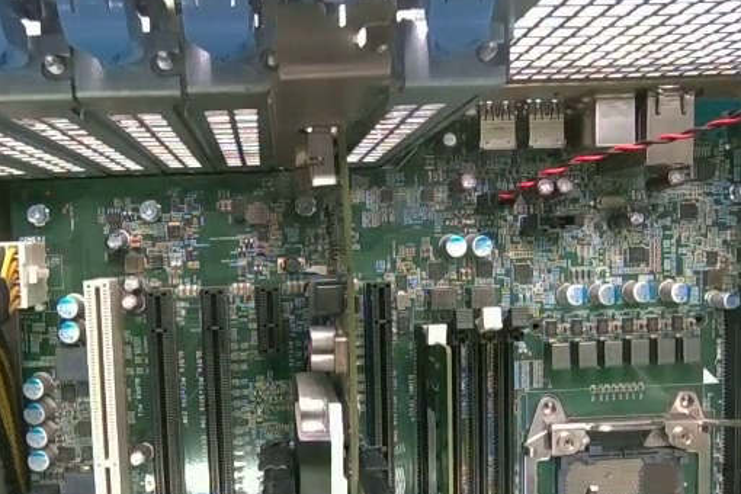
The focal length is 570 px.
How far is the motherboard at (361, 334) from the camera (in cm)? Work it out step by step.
Physical size: about 27.5 cm
Edges: (24, 311), (724, 360)
Size in pixels = sqrt((724 - 24)^2 + (360 - 311)^2) = 702 px
Depth = focal length * physical size / size in pixels = 570 * 27.5 / 702 = 22.3 cm
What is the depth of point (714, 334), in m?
0.225
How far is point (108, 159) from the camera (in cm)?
17.7
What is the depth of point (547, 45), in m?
0.150
